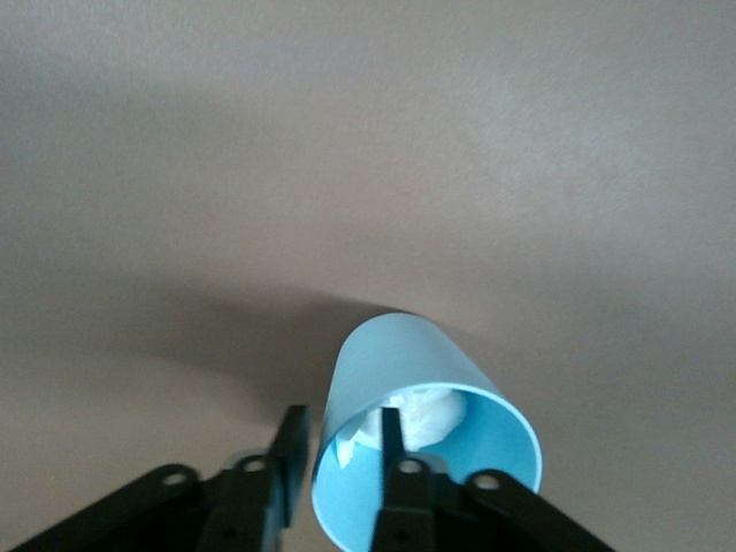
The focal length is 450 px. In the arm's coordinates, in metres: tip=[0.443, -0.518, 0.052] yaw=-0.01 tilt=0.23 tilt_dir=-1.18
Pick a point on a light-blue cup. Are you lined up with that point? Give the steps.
Light-blue cup: pixel (395, 353)
Going straight down, the gripper lands at: (343, 439)
Error right in the image ≈ 0.020 m
Error up in the image ≈ 0.036 m
Image right, in the arm's axes = (cos(yaw), sin(yaw)) = (cos(-0.01), sin(-0.01)) = (1.000, -0.010)
Image up, in the arm's axes = (-sin(yaw), cos(yaw)) = (0.010, 1.000)
Move = error right * image right + error up * image up = 0.020 * (1.000, -0.010) + 0.036 * (0.010, 1.000) = (0.020, 0.036) m
Target = tip + move = (0.443, -0.518) + (0.020, 0.036) = (0.463, -0.482) m
Distance to move = sqrt(0.020^2 + 0.036^2) = 0.041 m
Lined up (within 0.02 m)? 0.041 >= 0.02, so no
